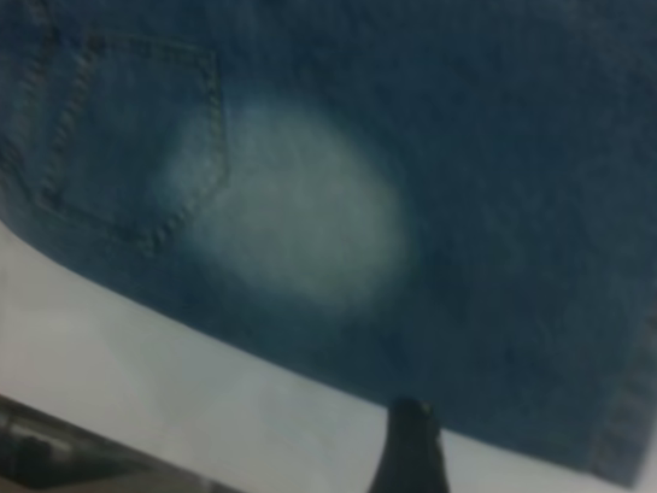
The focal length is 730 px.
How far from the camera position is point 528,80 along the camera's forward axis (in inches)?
12.57

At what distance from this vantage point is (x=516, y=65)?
322mm

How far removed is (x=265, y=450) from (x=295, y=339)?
0.060m

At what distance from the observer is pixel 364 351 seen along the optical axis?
1.142 ft

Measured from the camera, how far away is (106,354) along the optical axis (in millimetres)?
441

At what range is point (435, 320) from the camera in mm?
331

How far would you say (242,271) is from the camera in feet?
1.279

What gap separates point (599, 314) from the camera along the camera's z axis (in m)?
0.296

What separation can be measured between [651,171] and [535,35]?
0.254 feet

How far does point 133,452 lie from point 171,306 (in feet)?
0.288

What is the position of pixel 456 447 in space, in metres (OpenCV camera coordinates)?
(0.056, 0.089, 0.323)

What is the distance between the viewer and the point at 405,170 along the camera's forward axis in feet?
1.133

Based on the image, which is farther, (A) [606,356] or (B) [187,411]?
(B) [187,411]

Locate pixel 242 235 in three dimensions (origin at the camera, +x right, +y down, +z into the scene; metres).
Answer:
(-0.046, -0.006, 0.392)

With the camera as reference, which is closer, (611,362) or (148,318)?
(611,362)

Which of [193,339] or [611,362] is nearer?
[611,362]

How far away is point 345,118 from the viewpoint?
1.195ft

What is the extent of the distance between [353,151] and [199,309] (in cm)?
12.4

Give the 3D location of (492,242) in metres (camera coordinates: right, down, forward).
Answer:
(0.072, -0.002, 0.321)

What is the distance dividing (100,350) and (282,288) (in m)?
0.139
